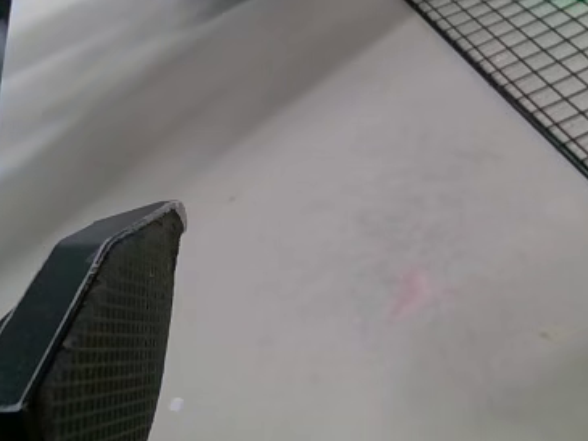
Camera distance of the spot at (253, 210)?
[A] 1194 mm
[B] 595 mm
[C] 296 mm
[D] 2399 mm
C

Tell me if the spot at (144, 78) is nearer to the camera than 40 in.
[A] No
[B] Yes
B

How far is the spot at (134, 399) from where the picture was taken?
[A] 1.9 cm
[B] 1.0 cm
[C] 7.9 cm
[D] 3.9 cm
C

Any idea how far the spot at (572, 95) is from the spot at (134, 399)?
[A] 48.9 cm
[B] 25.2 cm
B

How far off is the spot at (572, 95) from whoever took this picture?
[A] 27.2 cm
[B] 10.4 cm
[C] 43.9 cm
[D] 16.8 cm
A

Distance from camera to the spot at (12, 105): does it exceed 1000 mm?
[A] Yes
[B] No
B

